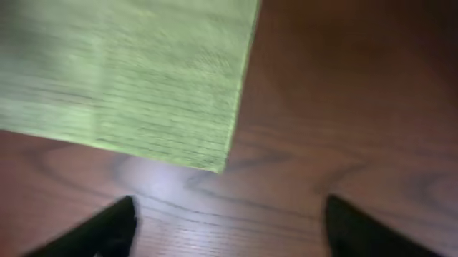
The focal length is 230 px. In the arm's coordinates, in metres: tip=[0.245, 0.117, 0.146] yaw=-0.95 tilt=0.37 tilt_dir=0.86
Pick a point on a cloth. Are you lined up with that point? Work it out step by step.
Cloth: pixel (123, 68)
Spot straight below the gripper: (240, 150)
Gap right in the picture ≈ -0.126 m
Gap up in the picture ≈ 0.087 m
Picture right, in the arm's axes = (cos(yaw), sin(yaw)) = (cos(-0.95), sin(-0.95)) = (0.582, -0.813)
Picture up, in the arm's axes = (-sin(yaw), cos(yaw)) = (0.813, 0.582)
Move = gap right × picture right + gap up × picture up = -0.126 × (0.582, -0.813) + 0.087 × (0.813, 0.582) = (-0.003, 0.153) m
New position = tip + move = (0.245, 0.117) + (-0.003, 0.153) = (0.242, 0.270) m
Length of the move = √((-0.003)² + 0.153²) = 0.153 m
Lined up (within 0.02 m)? 0.153 ≥ 0.02, so no
